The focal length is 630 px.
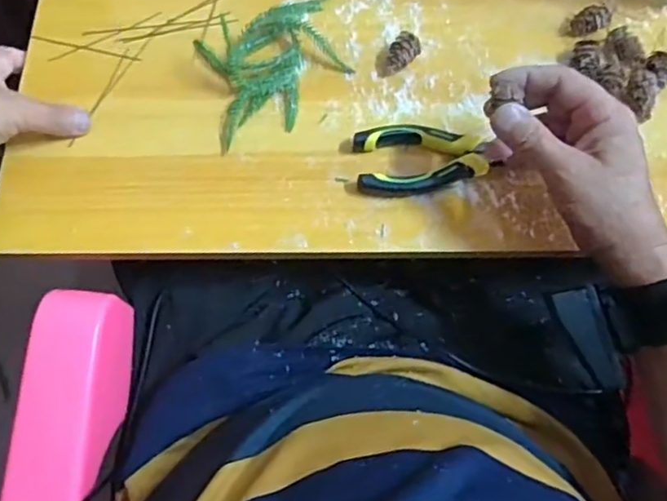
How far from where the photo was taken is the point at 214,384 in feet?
1.491

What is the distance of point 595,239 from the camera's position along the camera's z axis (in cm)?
39.0

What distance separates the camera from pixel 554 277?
53.0cm

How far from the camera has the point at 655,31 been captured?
53.2cm

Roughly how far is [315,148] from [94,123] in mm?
171

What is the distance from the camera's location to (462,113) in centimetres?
49.4

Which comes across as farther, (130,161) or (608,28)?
(608,28)

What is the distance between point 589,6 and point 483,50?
0.096m

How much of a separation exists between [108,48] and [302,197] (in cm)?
20.9

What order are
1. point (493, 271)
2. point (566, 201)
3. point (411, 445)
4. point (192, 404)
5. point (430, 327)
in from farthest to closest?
1. point (493, 271)
2. point (430, 327)
3. point (192, 404)
4. point (566, 201)
5. point (411, 445)

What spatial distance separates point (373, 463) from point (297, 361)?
0.456ft

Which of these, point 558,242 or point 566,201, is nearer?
point 566,201

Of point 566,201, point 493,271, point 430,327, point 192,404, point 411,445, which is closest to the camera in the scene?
point 411,445

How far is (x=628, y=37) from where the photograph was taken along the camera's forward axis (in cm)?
50.3

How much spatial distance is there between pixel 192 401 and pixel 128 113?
223 millimetres

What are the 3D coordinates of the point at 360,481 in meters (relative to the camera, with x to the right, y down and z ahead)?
(0.013, 0.115, 0.331)

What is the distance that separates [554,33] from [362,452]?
0.384 meters

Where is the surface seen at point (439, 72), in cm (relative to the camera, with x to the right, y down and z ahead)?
(8.7, -14.8, 50.6)

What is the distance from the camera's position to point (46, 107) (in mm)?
441

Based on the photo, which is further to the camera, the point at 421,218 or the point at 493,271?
the point at 493,271

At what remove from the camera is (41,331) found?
0.419 metres

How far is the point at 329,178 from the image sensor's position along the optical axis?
0.469m

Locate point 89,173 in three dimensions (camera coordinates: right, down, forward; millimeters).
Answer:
(-182, -59, 457)
